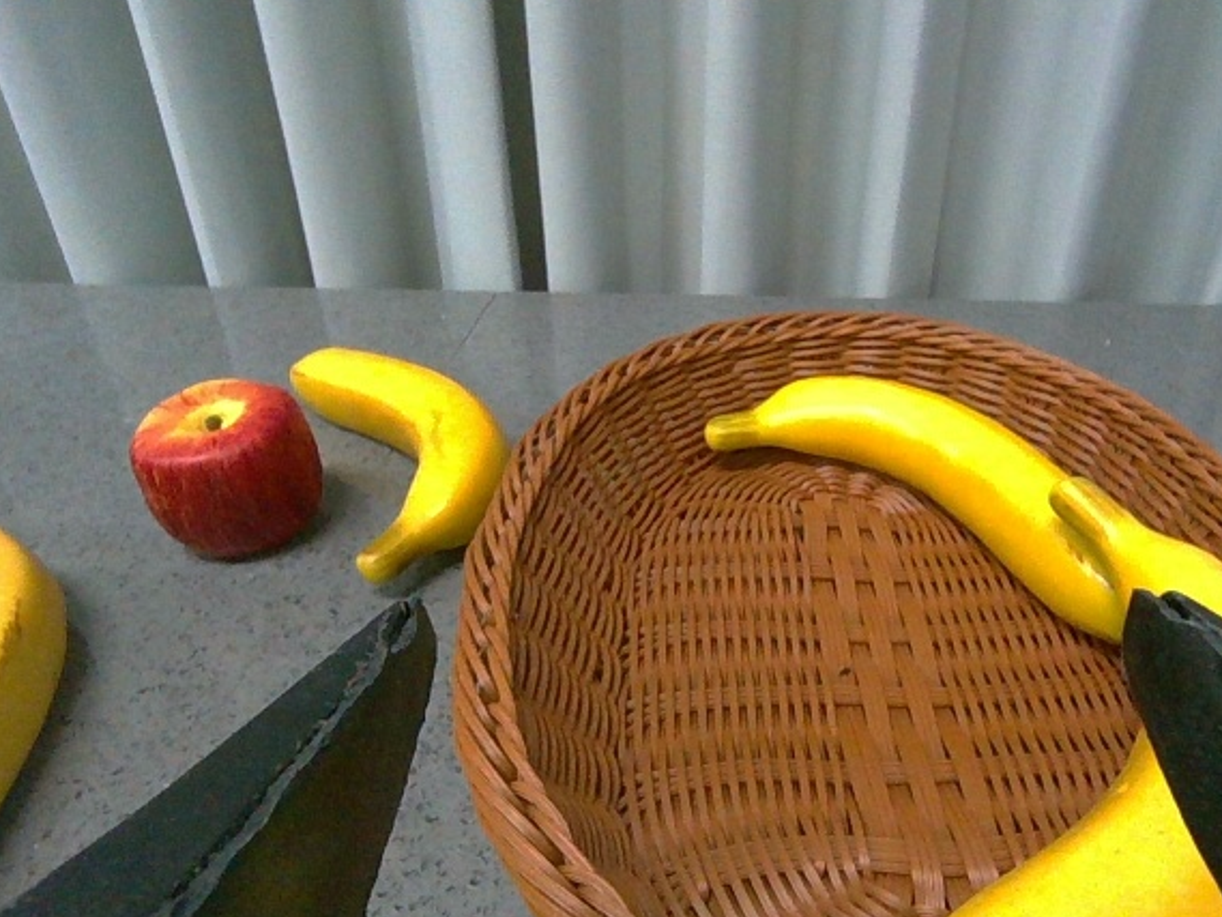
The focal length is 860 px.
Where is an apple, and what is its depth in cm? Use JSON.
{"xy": [222, 456], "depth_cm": 33.0}
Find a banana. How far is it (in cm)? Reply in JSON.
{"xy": [385, 398], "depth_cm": 40.9}
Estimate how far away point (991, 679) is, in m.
0.288
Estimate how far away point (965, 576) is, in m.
0.333
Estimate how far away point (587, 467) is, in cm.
33.5
